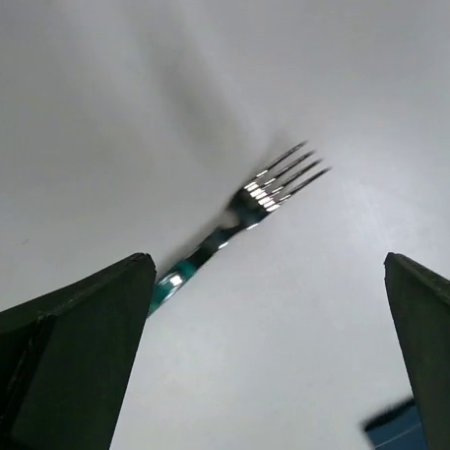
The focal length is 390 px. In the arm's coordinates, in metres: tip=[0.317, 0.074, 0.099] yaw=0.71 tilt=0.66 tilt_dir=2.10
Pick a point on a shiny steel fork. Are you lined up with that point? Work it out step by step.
Shiny steel fork: at (271, 188)
Where the gripper would land if it went straight down: (253, 210)
Offset right in the image ≈ 0.011 m
Offset up in the image ≈ 0.013 m
Image right, in the arm's axes = (cos(yaw), sin(yaw)) = (cos(0.71), sin(0.71)) = (0.758, 0.652)
Image up, in the arm's axes = (-sin(yaw), cos(yaw)) = (-0.652, 0.758)
Move = offset right · image right + offset up · image up = 0.011 · (0.758, 0.652) + 0.013 · (-0.652, 0.758) = (0.000, 0.017) m
Goal = tip + move = (0.317, 0.074) + (0.000, 0.017) = (0.317, 0.091) m
Distance to move = √(0.000² + 0.017²) = 0.017 m
Lined up (within 0.02 m)? 0.017 < 0.02, so yes
